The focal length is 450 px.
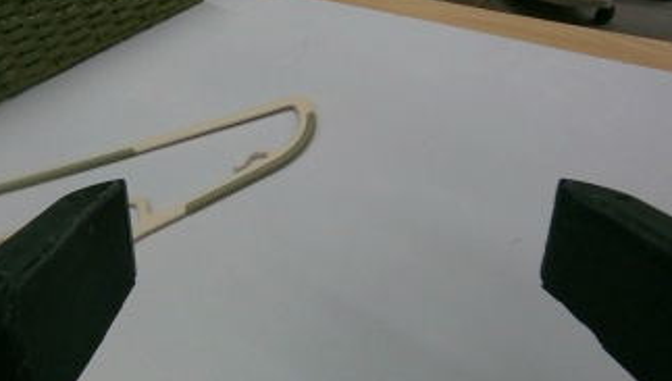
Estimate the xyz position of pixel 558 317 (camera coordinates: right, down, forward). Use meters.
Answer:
(0.101, 0.058, 0.219)

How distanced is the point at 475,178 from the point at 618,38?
0.884 ft

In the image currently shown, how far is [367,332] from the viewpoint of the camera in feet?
0.710

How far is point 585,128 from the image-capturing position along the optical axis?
1.036 feet

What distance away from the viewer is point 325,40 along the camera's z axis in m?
0.423

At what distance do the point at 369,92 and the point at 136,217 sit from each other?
0.197 metres

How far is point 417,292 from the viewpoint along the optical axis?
0.231m

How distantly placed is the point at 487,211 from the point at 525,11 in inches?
67.84

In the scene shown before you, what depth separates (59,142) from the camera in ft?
1.080

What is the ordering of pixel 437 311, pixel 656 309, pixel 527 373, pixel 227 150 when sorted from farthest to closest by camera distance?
pixel 227 150
pixel 437 311
pixel 527 373
pixel 656 309

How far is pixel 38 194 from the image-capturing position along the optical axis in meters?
0.289

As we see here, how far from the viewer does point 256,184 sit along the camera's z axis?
11.36 inches

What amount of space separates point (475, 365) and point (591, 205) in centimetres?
14.0

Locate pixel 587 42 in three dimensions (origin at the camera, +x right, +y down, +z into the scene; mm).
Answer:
(232, -138, 432)

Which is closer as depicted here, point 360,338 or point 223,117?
point 360,338

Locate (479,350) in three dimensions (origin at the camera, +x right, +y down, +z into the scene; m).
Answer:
(0.063, 0.070, 0.209)

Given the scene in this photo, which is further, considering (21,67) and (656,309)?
(21,67)

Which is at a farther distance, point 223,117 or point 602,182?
point 223,117

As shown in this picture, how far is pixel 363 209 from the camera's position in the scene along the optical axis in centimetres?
27.0

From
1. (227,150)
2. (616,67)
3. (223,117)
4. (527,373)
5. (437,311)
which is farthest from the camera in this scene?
(616,67)

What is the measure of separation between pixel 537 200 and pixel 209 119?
233 mm

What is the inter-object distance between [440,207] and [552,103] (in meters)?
0.138

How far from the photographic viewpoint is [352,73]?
37.9 cm
